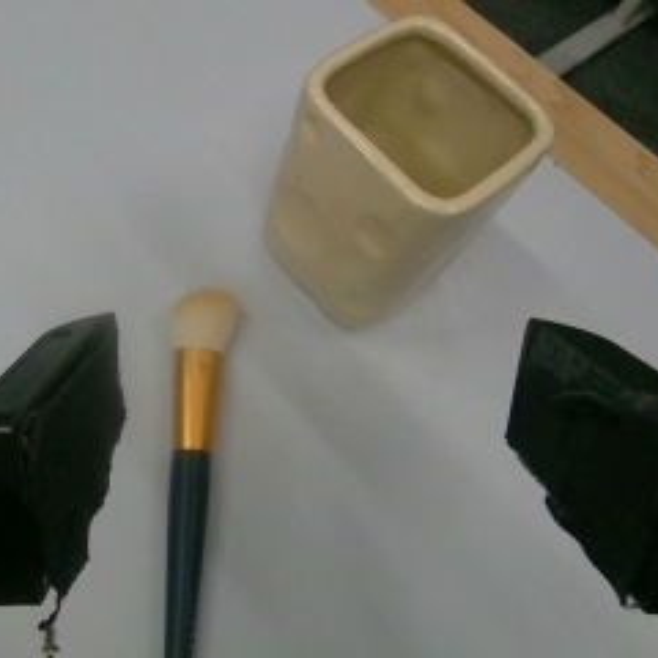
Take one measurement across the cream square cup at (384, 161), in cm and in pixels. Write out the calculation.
Physical span ≈ 12.4 cm
Endpoints: (286, 269), (480, 56)
Span in the image = √((480 - 286)² + (269 - 56)²) = 288 px
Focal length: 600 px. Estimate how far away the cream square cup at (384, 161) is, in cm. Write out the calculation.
Depth = focal length · physical span / span in the image = 600 · 12.4 / 288 = 25.8 cm
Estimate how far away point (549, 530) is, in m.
0.278
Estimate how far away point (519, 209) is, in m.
0.357
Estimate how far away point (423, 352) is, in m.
0.306
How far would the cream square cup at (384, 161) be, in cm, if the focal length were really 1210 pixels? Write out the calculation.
Depth = focal length · physical span / span in the image = 1210 · 12.4 / 288 = 52.1 cm
